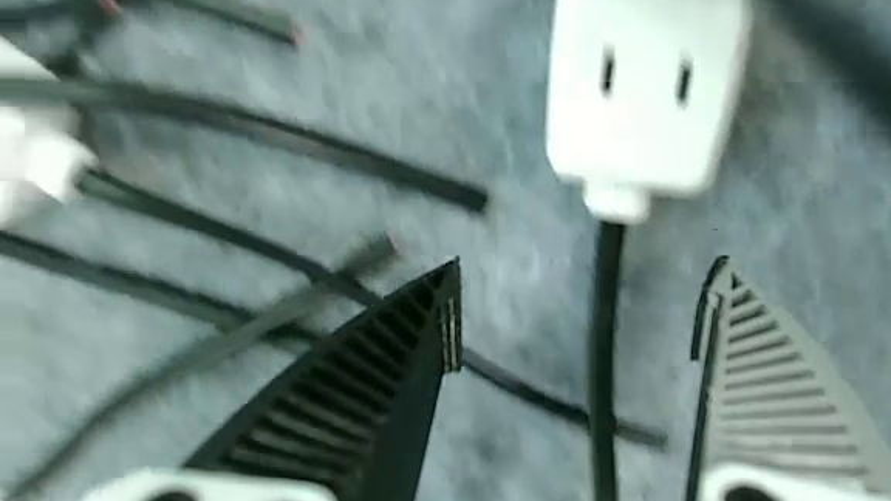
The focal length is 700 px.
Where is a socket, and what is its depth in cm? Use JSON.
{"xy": [658, 42], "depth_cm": 10.7}
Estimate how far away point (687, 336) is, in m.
0.143
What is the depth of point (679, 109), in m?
0.110
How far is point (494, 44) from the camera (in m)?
0.131
